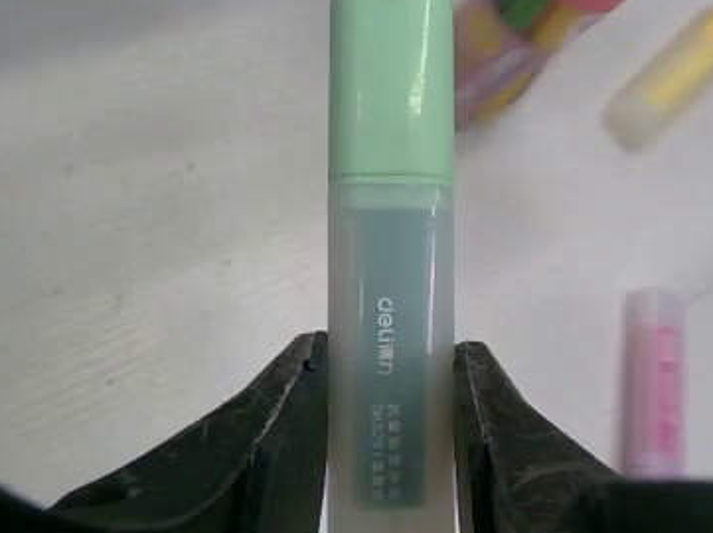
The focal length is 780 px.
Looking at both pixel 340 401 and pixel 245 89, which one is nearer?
pixel 340 401

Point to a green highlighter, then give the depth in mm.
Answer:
(388, 182), 138 mm

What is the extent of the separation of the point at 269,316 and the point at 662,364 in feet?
0.546

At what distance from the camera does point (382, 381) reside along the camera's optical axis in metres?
0.137

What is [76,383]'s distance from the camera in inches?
10.27

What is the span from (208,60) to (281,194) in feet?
0.196

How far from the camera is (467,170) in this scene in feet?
1.080

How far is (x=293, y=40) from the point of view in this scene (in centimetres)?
31.9

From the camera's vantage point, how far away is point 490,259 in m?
0.321

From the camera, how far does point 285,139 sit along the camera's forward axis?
0.307 meters

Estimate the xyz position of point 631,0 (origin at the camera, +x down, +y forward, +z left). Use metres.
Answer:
(-0.136, 0.387, -0.141)

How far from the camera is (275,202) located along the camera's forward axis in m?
0.299

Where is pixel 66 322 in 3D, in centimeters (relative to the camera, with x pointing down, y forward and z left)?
(1.9, 26.5, 9.5)

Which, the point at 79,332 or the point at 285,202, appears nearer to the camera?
the point at 79,332

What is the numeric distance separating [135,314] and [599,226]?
20.2cm

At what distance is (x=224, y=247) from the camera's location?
0.288 m

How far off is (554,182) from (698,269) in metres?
0.084

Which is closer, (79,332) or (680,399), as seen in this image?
(79,332)
